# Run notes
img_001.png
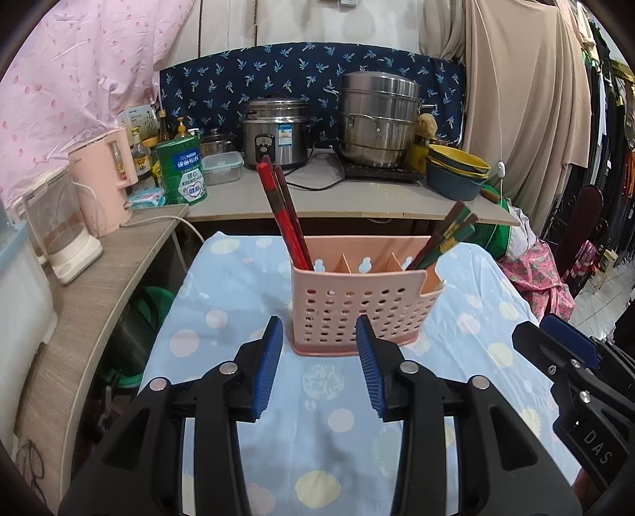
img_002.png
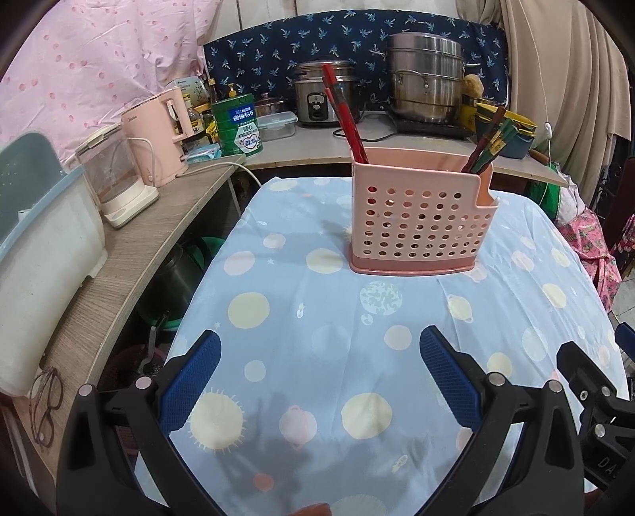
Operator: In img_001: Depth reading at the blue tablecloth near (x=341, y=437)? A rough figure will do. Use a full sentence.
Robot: The camera depth at the blue tablecloth near (x=341, y=437) is 217 mm.
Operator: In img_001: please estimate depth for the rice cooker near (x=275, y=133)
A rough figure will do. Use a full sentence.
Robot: In camera coordinates, the rice cooker near (x=275, y=133) has a depth of 726 mm.
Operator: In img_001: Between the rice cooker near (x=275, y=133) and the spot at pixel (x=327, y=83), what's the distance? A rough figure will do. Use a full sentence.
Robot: The Euclidean distance from the rice cooker near (x=275, y=133) to the spot at pixel (x=327, y=83) measures 396 mm.
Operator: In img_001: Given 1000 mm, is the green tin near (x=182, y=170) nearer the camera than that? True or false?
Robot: true
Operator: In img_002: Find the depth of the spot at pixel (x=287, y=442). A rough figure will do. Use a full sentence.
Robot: The spot at pixel (x=287, y=442) is at a depth of 171 mm.
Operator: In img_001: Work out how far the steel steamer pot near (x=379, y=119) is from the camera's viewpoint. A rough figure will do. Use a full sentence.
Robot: In camera coordinates, the steel steamer pot near (x=379, y=119) has a depth of 635 mm.
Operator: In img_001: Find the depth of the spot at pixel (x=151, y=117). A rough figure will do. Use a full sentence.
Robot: From where the picture was taken, the spot at pixel (x=151, y=117) is about 789 mm away.
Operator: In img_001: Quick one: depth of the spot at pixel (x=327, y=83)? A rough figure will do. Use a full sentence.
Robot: The distance between the lens and the spot at pixel (x=327, y=83) is 850 mm.
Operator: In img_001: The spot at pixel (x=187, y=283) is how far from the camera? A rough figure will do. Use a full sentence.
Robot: The depth of the spot at pixel (x=187, y=283) is 392 mm.
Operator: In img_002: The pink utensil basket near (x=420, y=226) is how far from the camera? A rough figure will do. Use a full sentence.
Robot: The estimated depth of the pink utensil basket near (x=420, y=226) from the camera is 258 mm.
